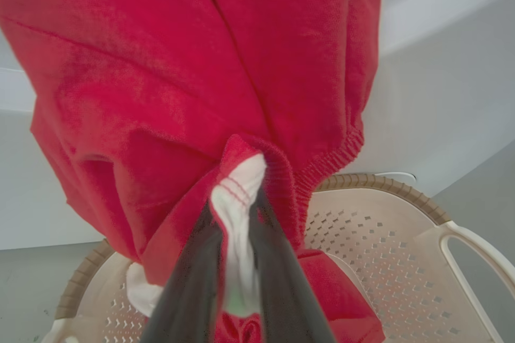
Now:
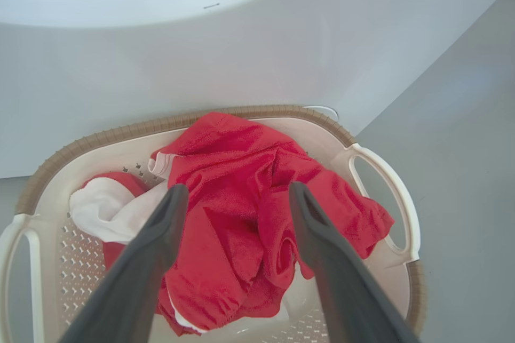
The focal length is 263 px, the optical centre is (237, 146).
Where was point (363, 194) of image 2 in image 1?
[463, 286]
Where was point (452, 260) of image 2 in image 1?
out of view
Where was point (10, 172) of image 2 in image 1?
[56, 239]
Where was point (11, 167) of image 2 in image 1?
[58, 235]
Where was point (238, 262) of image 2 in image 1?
out of view
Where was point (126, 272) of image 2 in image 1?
on the gripper
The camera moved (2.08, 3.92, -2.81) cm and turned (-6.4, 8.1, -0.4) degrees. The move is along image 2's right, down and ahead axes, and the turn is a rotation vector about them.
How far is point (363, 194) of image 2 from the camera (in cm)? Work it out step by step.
Same point in image 1: (463, 286)
Lens distortion: too large to triangulate
Depth ≈ 25.5 cm
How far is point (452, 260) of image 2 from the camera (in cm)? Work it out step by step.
Same point in image 1: out of view, so can't triangulate
Depth ≈ 36.2 cm
